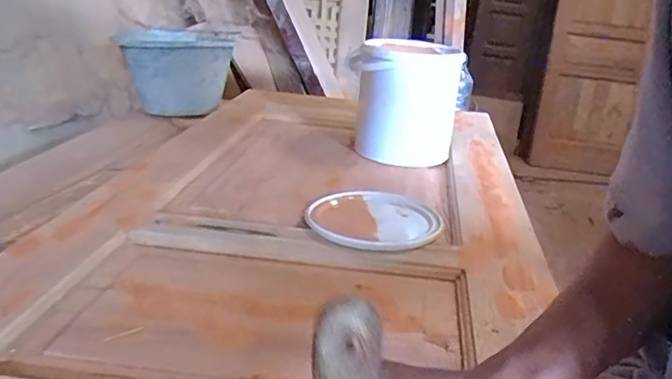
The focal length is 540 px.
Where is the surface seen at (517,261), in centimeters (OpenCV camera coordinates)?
(21.9, 8.6, 63.1)

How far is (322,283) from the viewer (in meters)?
0.580

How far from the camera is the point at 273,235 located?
0.669 m

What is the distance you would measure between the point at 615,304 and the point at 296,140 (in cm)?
81.0

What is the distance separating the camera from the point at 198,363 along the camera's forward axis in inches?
18.00

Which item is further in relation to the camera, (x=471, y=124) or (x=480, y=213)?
(x=471, y=124)

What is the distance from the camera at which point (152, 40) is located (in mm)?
1181

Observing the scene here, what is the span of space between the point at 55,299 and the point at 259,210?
0.282 metres

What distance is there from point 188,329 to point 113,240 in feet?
0.649

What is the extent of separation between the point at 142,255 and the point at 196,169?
0.865ft

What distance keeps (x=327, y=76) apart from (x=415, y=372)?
1.730 meters

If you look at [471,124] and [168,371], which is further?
[471,124]

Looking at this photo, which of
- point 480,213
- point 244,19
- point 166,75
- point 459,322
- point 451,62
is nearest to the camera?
point 459,322

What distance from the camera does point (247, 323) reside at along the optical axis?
0.514m

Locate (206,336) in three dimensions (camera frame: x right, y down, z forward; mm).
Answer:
(-117, 134, 492)

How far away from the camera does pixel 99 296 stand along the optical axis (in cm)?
55.1

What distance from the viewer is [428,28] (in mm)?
2812

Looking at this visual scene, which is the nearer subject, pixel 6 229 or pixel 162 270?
pixel 162 270

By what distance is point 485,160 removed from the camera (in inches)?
39.30

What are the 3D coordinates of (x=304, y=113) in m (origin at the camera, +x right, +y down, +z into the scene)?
(-0.070, -0.171, 1.234)

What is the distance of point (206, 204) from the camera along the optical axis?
2.483 feet

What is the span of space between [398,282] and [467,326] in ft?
0.331

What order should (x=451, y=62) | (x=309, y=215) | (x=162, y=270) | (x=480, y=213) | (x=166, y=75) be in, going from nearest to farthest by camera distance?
(x=162, y=270), (x=309, y=215), (x=480, y=213), (x=451, y=62), (x=166, y=75)
